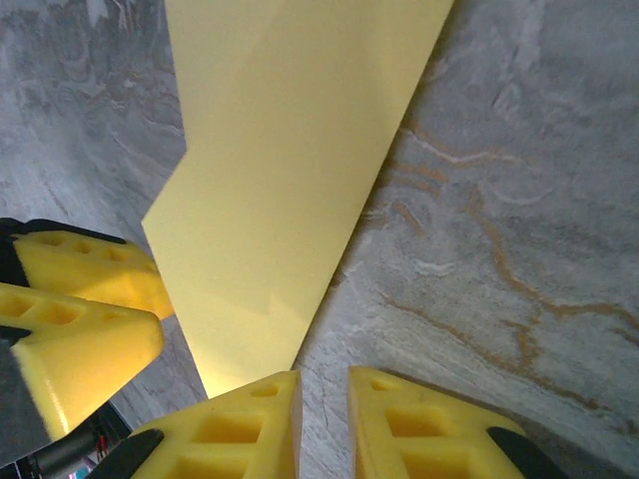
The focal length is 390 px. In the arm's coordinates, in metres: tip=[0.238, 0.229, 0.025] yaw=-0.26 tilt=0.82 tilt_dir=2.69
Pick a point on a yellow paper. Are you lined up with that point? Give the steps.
Yellow paper: pixel (296, 87)
Going straight down, the gripper lands at: (356, 367)
Offset right in the picture: about -0.013 m
Offset up in the picture: about 0.068 m
Picture right, in the arm's axes = (cos(yaw), sin(yaw)) = (cos(-0.26), sin(-0.26)) = (0.966, -0.257)
Picture up, in the arm's axes = (-sin(yaw), cos(yaw)) = (0.257, 0.966)
Move = offset right * picture right + offset up * picture up = -0.013 * (0.966, -0.257) + 0.068 * (0.257, 0.966) = (0.005, 0.069) m
Target = tip + move = (0.238, 0.229) + (0.005, 0.069) = (0.243, 0.298) m
Distance to move = sqrt(0.005^2 + 0.069^2) = 0.069 m
Lined up (within 0.02 m)? 0.069 >= 0.02, so no
